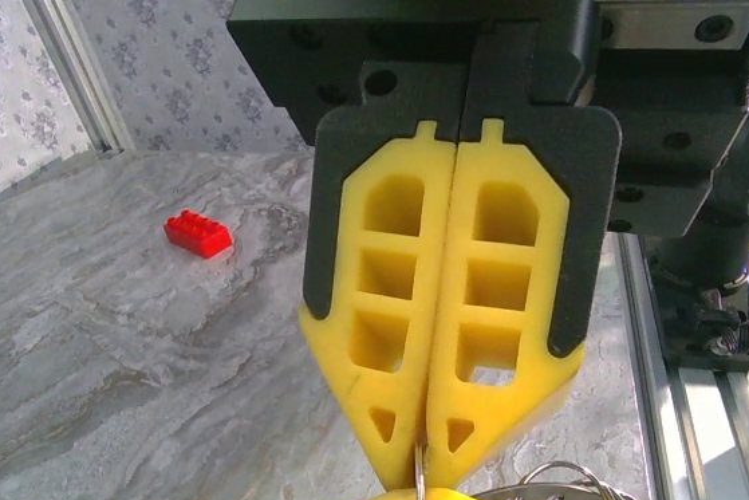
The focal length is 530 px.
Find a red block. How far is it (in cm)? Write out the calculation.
Pixel: (197, 233)
Edge pixels: (166, 222), (232, 248)
Apparent size = sqrt((232 - 166)**2 + (248 - 222)**2) = 71 px
True size ~ 7.1 cm
Distance = focal length * true size / apparent size = 530 * 7.1 / 71 = 53.0 cm
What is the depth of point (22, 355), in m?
0.408
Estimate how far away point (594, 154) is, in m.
0.086
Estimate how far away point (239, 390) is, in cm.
36.3
